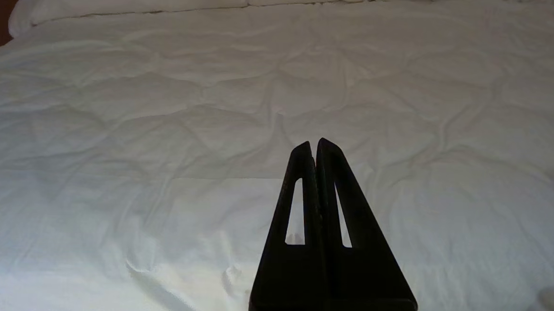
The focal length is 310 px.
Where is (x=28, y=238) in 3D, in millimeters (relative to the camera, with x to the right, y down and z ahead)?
(-323, 108, 405)

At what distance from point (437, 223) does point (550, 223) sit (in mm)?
143

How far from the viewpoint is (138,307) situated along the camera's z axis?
39.6 centimetres

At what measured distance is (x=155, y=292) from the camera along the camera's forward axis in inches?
15.30

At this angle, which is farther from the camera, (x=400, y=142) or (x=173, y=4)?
(x=173, y=4)

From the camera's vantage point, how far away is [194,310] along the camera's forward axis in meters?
0.393

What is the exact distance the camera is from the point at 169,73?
0.712 meters

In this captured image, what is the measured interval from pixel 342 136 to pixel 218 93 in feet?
0.908

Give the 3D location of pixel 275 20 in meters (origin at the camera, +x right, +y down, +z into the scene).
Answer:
(-0.003, -0.411, 0.953)

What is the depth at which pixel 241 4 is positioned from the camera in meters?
1.047

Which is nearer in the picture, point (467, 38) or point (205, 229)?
point (205, 229)

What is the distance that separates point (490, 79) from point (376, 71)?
23.8cm

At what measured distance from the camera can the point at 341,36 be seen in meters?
0.851

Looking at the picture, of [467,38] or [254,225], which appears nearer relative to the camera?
[254,225]

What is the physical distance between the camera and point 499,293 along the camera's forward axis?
0.360m

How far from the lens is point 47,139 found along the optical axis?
542mm

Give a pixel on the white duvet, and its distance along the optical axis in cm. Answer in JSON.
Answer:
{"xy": [173, 108], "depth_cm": 60.1}

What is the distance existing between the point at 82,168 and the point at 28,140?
0.152 metres
